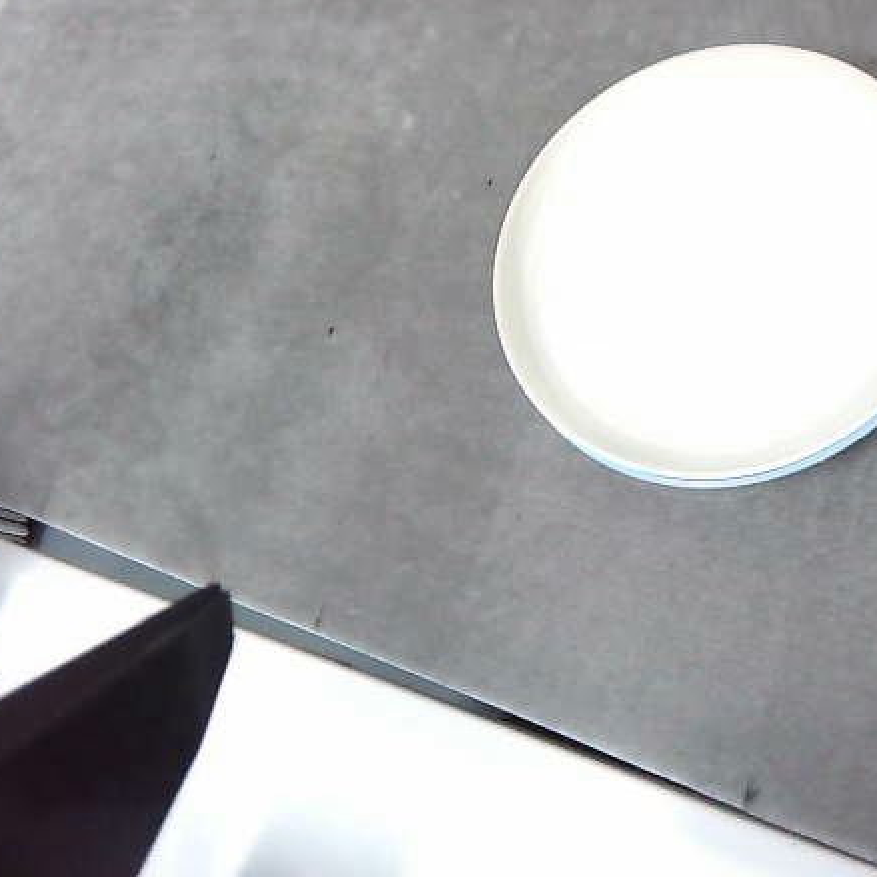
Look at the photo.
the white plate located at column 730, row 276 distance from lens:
413 mm.
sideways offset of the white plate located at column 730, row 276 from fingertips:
Right 77 mm.
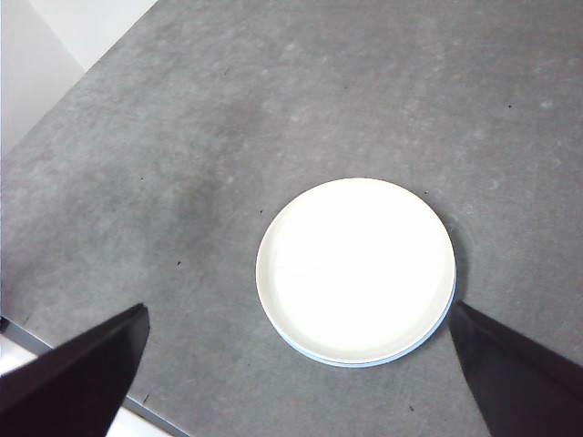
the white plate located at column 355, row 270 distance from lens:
442 mm.
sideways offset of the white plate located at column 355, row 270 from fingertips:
Right 61 mm.
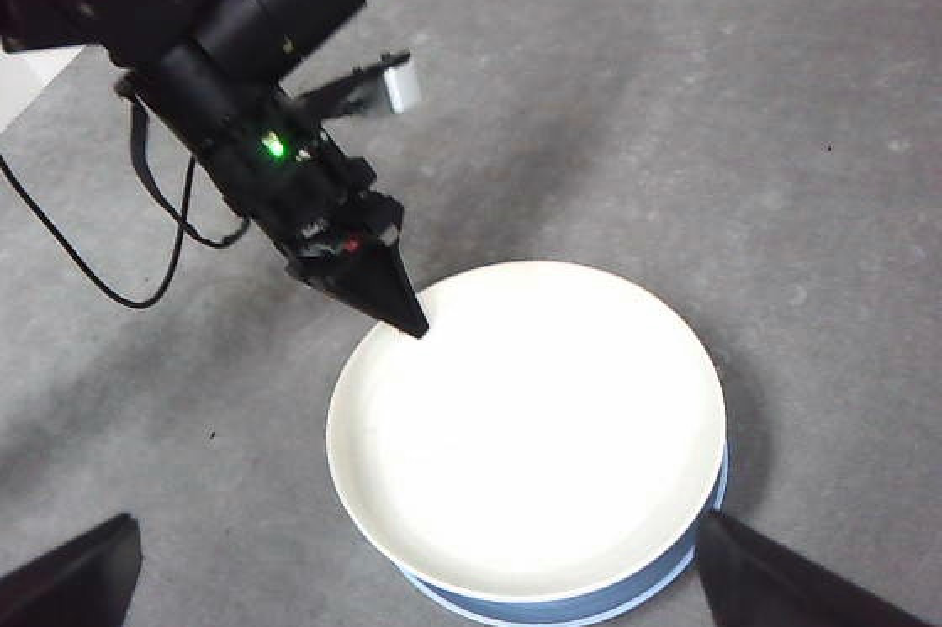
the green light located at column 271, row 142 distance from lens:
362 mm.
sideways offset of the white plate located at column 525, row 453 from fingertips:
Right 59 mm.
